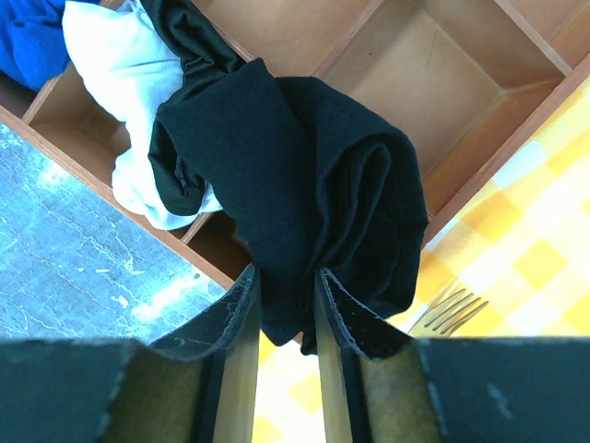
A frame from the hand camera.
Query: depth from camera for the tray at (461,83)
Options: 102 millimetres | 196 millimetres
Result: 196 millimetres
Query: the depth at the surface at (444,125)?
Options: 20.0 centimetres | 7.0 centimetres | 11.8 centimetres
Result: 20.0 centimetres
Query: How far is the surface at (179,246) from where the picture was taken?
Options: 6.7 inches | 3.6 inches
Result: 6.7 inches
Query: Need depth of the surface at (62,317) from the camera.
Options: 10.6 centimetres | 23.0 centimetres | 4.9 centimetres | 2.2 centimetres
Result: 23.0 centimetres
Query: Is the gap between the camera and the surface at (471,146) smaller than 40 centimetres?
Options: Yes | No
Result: Yes
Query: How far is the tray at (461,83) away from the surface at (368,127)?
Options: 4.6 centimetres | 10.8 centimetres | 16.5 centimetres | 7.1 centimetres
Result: 10.8 centimetres
